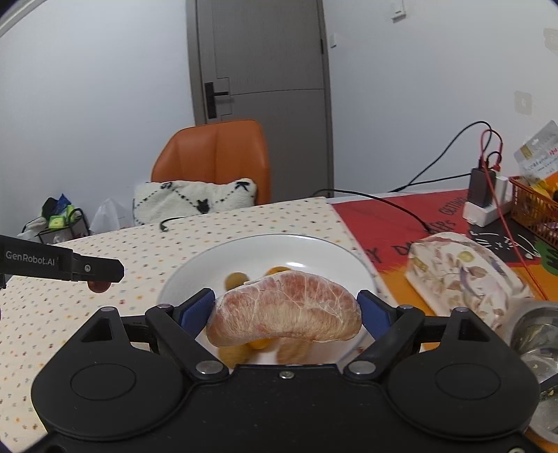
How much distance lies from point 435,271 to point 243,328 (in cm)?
20.4

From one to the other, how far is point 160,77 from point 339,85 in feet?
3.709

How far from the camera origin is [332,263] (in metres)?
0.281

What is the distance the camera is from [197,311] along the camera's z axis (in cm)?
11.2

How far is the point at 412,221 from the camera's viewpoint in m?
0.414

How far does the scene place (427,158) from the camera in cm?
81.8

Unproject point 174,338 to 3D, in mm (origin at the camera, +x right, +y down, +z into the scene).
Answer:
(-33, 32, 67)

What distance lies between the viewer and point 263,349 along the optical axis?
20.7cm

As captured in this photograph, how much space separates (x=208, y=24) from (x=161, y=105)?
0.613 meters

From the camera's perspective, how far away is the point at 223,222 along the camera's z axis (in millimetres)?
469

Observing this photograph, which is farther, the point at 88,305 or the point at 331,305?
the point at 88,305

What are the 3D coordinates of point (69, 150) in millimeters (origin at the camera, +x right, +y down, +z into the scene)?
(-1562, -575, 1312)

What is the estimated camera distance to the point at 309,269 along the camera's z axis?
293 mm

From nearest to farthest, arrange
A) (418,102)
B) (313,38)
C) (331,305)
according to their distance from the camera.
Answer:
(331,305)
(418,102)
(313,38)

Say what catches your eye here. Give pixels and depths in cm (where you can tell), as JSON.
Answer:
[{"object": "pink peeled pomelo segment", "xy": [284, 315], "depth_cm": 12.4}, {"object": "floral tissue box", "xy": [464, 272], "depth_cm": 19.3}, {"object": "white plate", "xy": [279, 247], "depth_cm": 31.7}, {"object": "metal bowl", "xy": [538, 334]}, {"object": "red fruit", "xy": [98, 286]}, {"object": "red basket", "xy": [534, 208]}]

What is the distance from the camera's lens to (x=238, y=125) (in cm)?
87.2

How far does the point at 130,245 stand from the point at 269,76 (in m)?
1.454

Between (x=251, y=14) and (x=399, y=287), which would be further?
(x=251, y=14)
